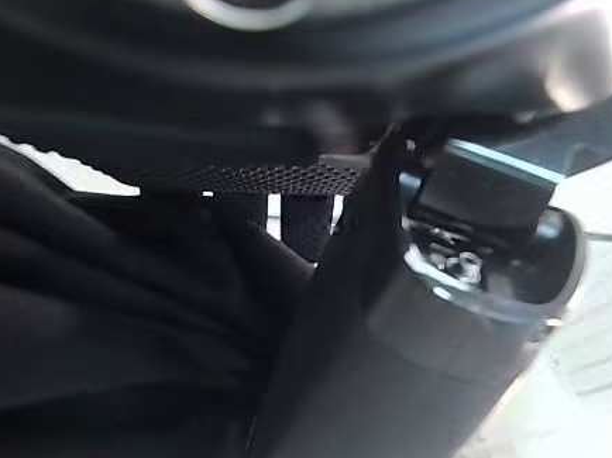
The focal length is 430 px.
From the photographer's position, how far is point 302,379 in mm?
74

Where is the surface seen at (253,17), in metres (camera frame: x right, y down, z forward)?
(-0.006, -0.022, 0.048)

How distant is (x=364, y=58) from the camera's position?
0.165 ft

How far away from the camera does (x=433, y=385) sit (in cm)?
6.4

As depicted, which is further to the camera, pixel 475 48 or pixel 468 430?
pixel 468 430

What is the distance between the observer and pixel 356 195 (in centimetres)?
7.0

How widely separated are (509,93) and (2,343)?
8.8 cm

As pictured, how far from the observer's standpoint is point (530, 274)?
6.4 cm

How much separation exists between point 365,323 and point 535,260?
0.03 metres

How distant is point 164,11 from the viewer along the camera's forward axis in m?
0.05

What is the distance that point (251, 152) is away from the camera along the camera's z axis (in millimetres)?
69

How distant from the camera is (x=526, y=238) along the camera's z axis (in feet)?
0.21

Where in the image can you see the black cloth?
[0, 385]

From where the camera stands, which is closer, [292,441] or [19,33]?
[19,33]

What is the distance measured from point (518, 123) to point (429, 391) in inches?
1.57

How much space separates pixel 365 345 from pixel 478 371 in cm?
1.6

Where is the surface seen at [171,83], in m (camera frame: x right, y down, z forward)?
(-0.017, -0.018, 0.055)
